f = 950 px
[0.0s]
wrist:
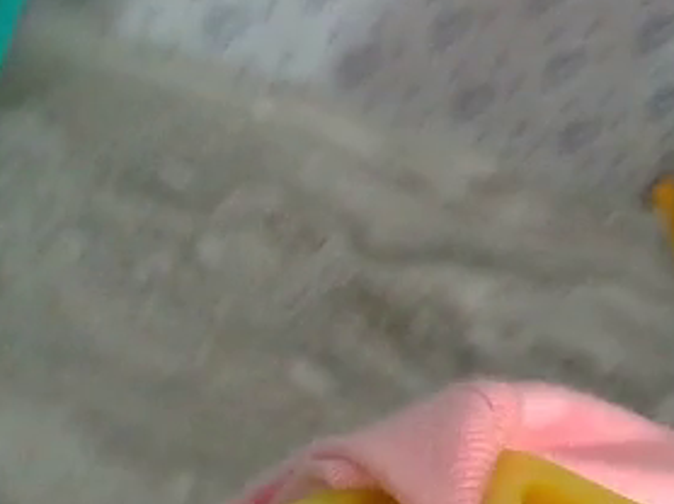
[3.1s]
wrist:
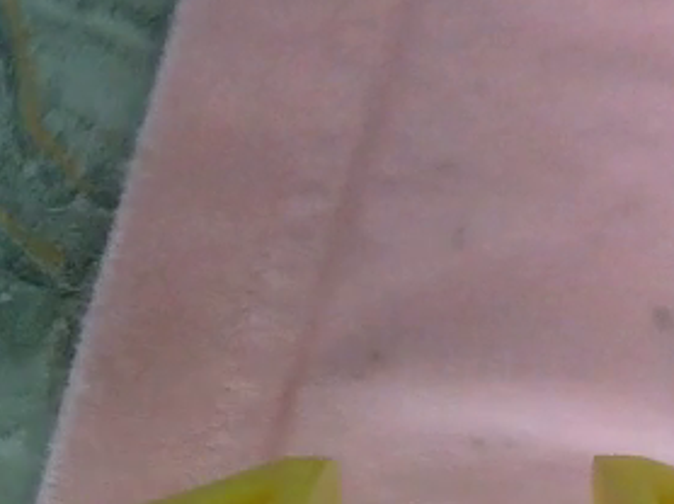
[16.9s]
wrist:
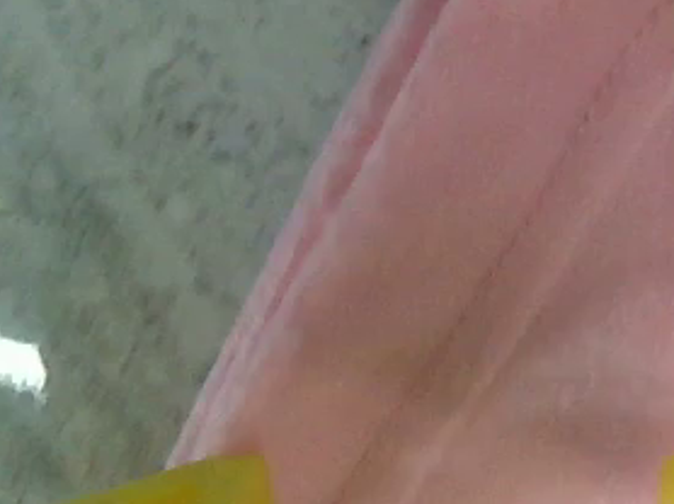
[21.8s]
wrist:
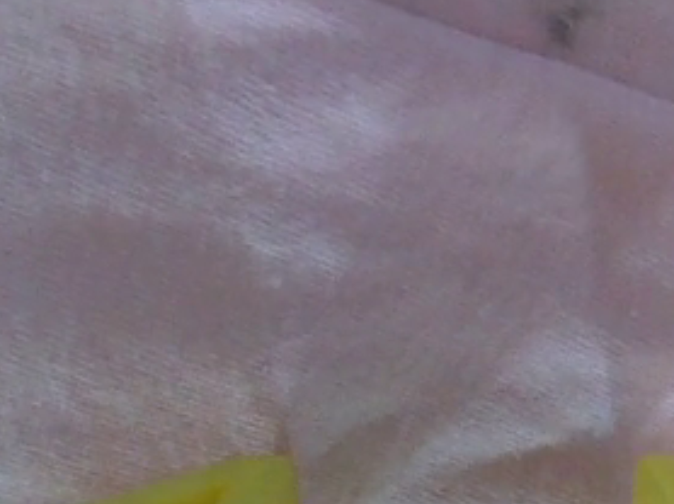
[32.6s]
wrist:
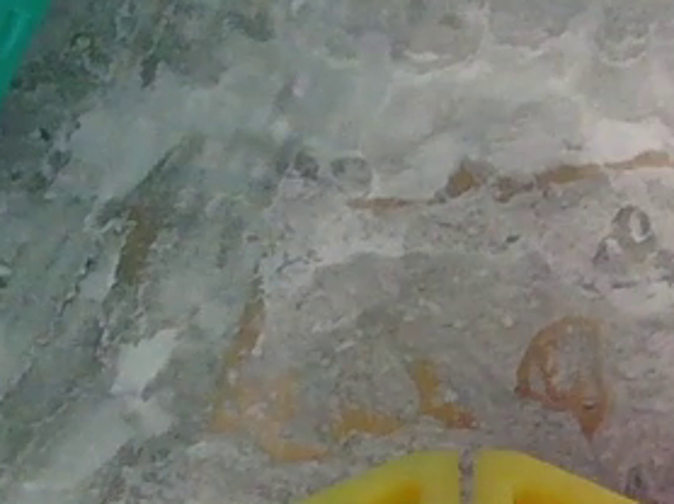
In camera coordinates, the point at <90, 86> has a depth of 14.2 cm.
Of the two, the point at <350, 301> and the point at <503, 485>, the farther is the point at <350, 301>.
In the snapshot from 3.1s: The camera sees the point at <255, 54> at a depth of 11.0 cm.
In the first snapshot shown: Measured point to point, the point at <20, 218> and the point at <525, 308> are 37.9 cm apart.
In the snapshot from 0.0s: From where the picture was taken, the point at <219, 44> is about 79.0 cm away.
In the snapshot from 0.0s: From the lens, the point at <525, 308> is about 75.9 cm away.
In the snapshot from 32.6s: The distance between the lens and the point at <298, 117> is 13.8 cm.
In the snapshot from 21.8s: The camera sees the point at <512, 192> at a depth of 9.1 cm.
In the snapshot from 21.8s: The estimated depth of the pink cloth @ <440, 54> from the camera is 8.7 cm.
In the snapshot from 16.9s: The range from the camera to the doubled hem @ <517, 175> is 9.1 cm.
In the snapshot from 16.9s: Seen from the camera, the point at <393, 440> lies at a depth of 10.0 cm.
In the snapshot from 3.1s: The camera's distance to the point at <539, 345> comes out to 12.5 cm.
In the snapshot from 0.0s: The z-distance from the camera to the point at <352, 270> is 71.4 cm.
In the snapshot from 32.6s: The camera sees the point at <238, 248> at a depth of 14.1 cm.
